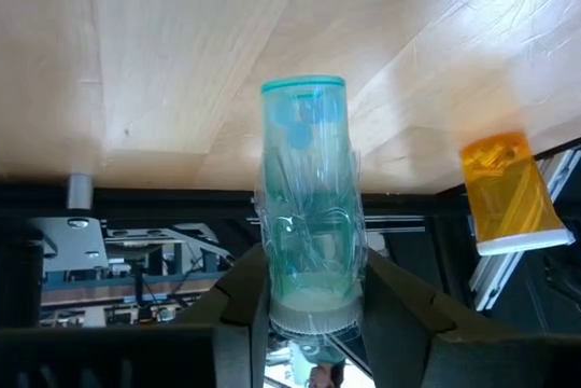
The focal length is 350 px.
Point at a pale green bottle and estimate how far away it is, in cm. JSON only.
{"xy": [305, 194], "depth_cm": 8.6}
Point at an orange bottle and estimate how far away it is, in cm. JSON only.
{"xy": [509, 194], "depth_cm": 19.9}
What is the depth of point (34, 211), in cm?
18.0
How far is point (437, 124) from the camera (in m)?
0.180
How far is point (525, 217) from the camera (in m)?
0.190
